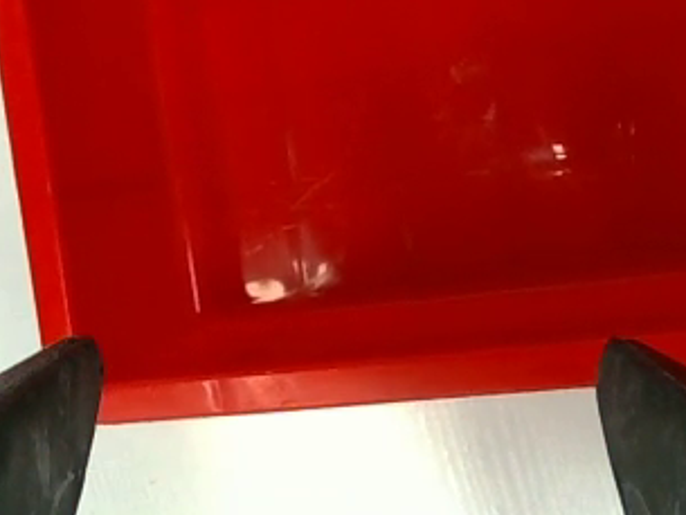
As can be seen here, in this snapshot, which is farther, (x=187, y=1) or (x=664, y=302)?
(x=187, y=1)

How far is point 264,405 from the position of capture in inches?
10.37

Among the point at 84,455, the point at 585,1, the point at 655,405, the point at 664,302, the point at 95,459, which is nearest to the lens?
the point at 655,405

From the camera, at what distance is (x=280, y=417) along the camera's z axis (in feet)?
1.132

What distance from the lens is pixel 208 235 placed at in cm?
34.1

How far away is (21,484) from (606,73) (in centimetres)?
24.2

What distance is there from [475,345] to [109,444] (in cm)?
18.5

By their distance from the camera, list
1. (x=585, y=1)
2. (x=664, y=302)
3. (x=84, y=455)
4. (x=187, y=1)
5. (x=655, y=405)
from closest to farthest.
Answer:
(x=655, y=405), (x=84, y=455), (x=664, y=302), (x=585, y=1), (x=187, y=1)

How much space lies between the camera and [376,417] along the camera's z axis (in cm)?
33.5

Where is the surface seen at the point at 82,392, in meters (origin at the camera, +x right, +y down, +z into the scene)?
(-0.042, 0.022, 0.142)

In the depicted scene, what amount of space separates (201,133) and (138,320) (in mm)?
77

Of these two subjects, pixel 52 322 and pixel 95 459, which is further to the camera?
pixel 95 459

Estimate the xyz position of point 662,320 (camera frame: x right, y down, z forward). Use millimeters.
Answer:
(90, 18, 247)

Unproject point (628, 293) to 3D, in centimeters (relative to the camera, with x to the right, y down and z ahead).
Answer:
(9.1, 1.1, 28.0)

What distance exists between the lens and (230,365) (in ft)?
0.892

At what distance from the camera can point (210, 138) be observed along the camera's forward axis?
0.337 m

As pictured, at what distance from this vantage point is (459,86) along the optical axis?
1.019ft

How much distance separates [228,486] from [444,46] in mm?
191

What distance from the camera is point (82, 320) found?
11.06 inches

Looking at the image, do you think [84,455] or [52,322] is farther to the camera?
[52,322]

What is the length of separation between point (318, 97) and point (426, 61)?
0.042 meters

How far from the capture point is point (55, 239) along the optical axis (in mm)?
276
